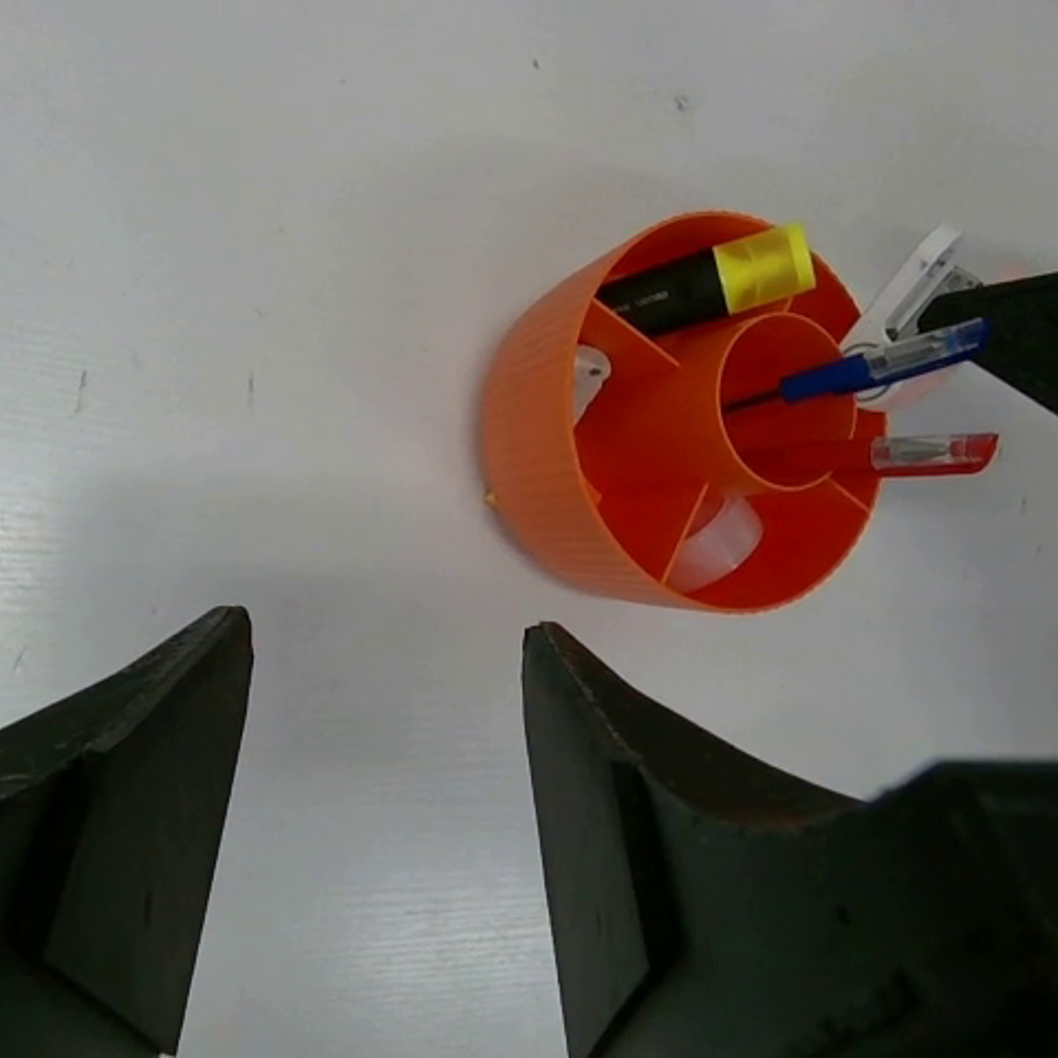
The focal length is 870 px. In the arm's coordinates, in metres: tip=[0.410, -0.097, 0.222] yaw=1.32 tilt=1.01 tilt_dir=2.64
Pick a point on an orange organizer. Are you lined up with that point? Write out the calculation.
Orange organizer: pixel (576, 483)
Spot straight below the gripper: (209, 613)
Gap right in the image ≈ 0.109 m
Gap up in the image ≈ 0.046 m
Image right, in the arm's axes = (cos(yaw), sin(yaw)) = (cos(1.32), sin(1.32)) = (0.248, 0.969)
Image up, in the arm's axes = (-sin(yaw), cos(yaw)) = (-0.969, 0.248)
Move = gap right × image right + gap up × image up = 0.109 × (0.248, 0.969) + 0.046 × (-0.969, 0.248) = (-0.018, 0.117) m
Target = tip + move = (0.410, -0.097) + (-0.018, 0.117) = (0.392, 0.020) m
Distance to move = √((-0.018)² + 0.117²) = 0.118 m
Lined up (within 0.02 m)? 0.118 ≥ 0.02, so no
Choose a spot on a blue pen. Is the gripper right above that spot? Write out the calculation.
Blue pen: pixel (933, 351)
Spot straight below the gripper: (209, 613)
Gap right in the image ≈ 0.209 m
Gap up in the image ≈ 0.089 m
Image right, in the arm's axes = (cos(yaw), sin(yaw)) = (cos(1.32), sin(1.32)) = (0.248, 0.969)
Image up, in the arm's axes = (-sin(yaw), cos(yaw)) = (-0.969, 0.248)
Move = gap right × image right + gap up × image up = 0.209 × (0.248, 0.969) + 0.089 × (-0.969, 0.248) = (-0.034, 0.225) m
Target = tip + move = (0.410, -0.097) + (-0.034, 0.225) = (0.376, 0.128) m
Distance to move = √((-0.034)² + 0.225²) = 0.228 m
Lined up (within 0.02 m)? 0.228 ≥ 0.02, so no
